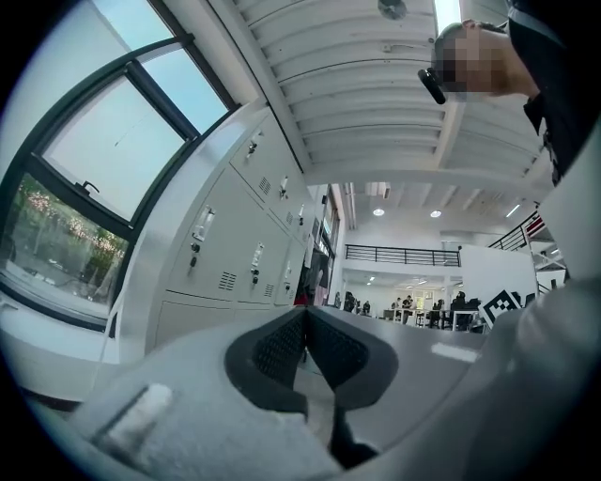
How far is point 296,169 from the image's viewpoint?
89.9 centimetres

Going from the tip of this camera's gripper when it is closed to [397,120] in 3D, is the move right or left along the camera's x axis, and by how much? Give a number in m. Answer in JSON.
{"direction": "right", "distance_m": 1.042}

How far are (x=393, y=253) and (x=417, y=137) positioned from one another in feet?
21.322

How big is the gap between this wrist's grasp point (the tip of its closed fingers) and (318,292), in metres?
2.184

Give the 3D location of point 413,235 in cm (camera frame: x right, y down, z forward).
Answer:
(579.8, -1.4, 634.5)

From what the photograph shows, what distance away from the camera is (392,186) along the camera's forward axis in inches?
229.84

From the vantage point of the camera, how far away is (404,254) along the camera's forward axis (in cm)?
623.4

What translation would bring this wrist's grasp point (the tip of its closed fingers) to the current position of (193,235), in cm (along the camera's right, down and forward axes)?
(-31.2, -5.4, 22.8)

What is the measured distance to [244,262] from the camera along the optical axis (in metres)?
0.530

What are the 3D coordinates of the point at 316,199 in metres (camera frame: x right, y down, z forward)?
(0.271, -0.708, 2.722)

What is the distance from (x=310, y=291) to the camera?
1.714m

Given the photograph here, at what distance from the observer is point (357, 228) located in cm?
756.0

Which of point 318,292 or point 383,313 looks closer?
point 318,292

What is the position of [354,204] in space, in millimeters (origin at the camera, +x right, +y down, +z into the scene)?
(2622, -1601, 6911)

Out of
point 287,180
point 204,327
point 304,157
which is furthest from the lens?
point 304,157

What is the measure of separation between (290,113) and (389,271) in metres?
7.359

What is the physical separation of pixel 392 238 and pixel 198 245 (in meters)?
8.093

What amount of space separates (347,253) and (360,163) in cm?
617.4

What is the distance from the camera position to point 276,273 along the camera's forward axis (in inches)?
29.54

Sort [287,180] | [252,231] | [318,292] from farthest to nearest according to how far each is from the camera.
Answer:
[318,292]
[287,180]
[252,231]

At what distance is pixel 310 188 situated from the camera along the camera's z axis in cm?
239.7

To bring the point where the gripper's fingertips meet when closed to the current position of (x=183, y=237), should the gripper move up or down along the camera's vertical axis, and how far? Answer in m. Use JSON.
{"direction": "up", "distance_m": 0.049}

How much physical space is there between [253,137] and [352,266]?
7.375 metres

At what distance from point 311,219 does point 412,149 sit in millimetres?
1658

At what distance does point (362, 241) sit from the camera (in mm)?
7273

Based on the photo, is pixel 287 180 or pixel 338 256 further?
pixel 338 256
